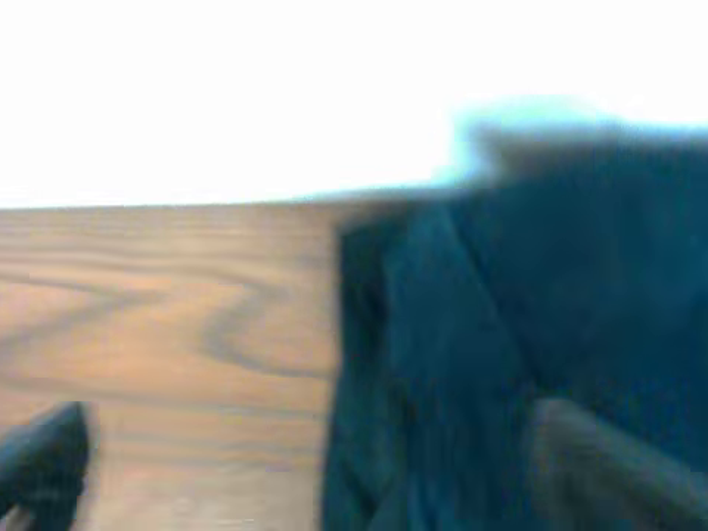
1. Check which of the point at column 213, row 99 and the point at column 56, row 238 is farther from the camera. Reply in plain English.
In terms of distance to the camera, between the point at column 213, row 99 and the point at column 56, row 238 the larger belongs to the point at column 56, row 238.
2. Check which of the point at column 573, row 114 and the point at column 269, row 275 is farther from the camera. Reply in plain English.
In terms of distance to the camera, between the point at column 573, row 114 and the point at column 269, row 275 the larger belongs to the point at column 269, row 275.
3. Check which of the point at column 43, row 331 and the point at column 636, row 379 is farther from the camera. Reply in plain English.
In terms of distance to the camera, between the point at column 43, row 331 and the point at column 636, row 379 the larger belongs to the point at column 43, row 331.
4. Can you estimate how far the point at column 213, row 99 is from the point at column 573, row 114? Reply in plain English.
The 3D distance between the point at column 573, row 114 and the point at column 213, row 99 comes to 17.9 centimeters.
